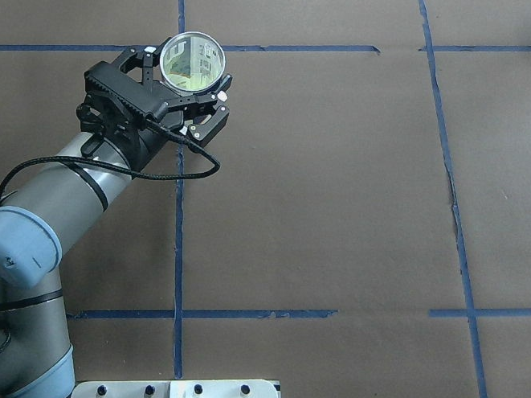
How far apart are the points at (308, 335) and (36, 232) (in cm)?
42.7
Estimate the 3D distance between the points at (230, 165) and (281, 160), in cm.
7.5
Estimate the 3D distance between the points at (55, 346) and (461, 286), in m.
0.544
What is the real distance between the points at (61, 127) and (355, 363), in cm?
52.7
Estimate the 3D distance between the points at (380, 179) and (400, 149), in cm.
5.9
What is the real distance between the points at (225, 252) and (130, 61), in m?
0.305
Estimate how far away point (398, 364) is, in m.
0.737
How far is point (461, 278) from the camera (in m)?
0.775
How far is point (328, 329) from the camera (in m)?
0.751
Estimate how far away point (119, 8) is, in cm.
92.5
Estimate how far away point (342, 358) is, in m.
0.738
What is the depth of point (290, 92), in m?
0.872
